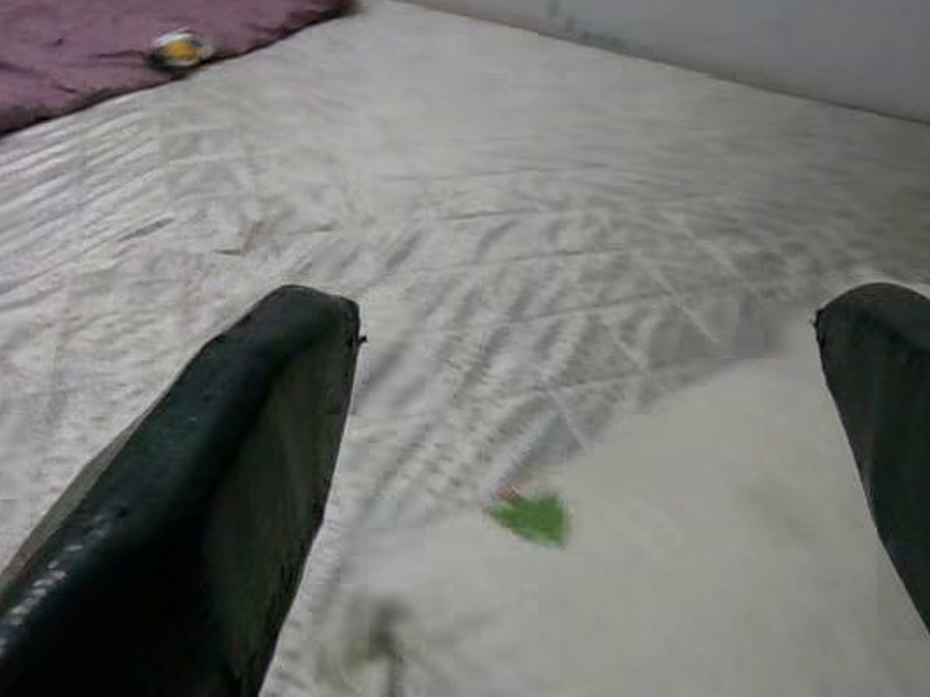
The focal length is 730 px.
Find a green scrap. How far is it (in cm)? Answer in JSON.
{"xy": [533, 516], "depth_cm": 37.0}
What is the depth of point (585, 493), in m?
0.38
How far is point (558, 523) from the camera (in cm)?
36.3
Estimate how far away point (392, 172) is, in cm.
89.8
